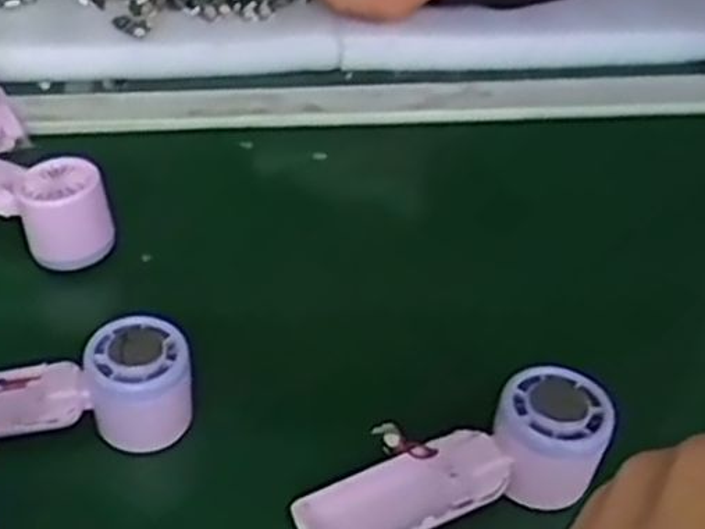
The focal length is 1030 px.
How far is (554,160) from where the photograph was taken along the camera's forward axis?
34.28 inches

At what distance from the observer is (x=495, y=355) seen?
978mm

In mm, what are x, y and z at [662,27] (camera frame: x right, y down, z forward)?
(247, -190, 871)

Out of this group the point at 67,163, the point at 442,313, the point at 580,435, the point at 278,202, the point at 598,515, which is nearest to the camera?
the point at 598,515

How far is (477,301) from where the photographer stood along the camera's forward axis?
3.176 feet

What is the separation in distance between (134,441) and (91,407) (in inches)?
1.20

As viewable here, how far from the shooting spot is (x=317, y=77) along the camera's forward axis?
843 millimetres

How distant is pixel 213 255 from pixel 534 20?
0.323m

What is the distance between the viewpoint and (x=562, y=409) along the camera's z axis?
0.557 m

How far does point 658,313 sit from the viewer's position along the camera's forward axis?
99.7 centimetres

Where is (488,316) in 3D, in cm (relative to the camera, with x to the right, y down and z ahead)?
(12.4, 4.8, 96.8)

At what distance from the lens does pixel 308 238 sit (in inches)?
35.62

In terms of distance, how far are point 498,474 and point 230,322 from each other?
43.9cm

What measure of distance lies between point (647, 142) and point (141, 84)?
1.355 feet

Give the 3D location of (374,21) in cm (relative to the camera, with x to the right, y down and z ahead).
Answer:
(1.7, -19.6, 84.7)

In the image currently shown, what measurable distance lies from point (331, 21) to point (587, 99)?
0.210 m

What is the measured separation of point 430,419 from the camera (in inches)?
39.41

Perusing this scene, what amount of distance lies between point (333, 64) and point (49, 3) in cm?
24.3

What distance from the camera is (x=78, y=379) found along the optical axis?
543 millimetres

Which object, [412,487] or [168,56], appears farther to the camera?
[168,56]

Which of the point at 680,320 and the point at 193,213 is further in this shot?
the point at 680,320

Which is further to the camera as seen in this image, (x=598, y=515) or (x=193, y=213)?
(x=193, y=213)

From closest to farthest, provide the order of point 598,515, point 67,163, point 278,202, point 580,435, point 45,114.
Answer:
point 598,515, point 580,435, point 67,163, point 45,114, point 278,202
